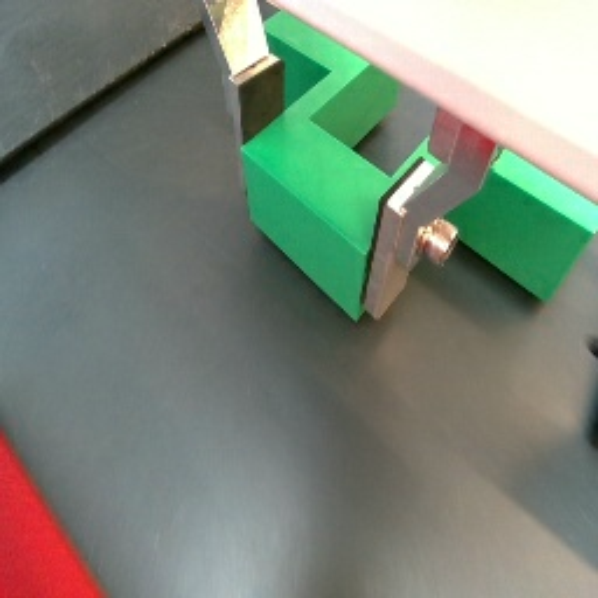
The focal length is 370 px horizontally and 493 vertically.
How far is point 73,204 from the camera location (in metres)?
0.186

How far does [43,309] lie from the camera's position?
0.157m

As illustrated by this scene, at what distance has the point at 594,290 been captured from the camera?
0.487 feet

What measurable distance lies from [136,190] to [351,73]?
11.8 centimetres

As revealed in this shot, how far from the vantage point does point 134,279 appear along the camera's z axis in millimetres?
162

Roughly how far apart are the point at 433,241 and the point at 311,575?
0.086 m

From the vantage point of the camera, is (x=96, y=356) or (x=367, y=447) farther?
(x=96, y=356)

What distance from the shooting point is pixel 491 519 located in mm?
112

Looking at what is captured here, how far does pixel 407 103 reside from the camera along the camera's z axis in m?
0.213

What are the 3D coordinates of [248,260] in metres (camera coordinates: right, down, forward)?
(-0.019, -0.014, 0.164)

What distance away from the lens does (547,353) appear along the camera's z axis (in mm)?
136

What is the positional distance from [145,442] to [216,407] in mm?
26

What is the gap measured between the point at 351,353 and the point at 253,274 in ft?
0.165

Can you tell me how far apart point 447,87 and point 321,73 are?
135 mm

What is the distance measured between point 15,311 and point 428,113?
0.726ft

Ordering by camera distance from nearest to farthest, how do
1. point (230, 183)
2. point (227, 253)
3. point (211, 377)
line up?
point (211, 377)
point (227, 253)
point (230, 183)

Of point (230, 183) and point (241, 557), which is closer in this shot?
point (241, 557)

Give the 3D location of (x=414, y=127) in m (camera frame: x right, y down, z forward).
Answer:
(0.068, -0.073, 0.203)

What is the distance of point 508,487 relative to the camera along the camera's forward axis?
0.381 feet

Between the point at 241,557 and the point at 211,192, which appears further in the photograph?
the point at 211,192

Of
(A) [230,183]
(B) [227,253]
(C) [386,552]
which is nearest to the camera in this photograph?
(C) [386,552]

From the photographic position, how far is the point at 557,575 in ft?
0.343

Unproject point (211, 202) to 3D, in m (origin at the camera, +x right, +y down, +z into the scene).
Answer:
(-0.040, -0.037, 0.183)
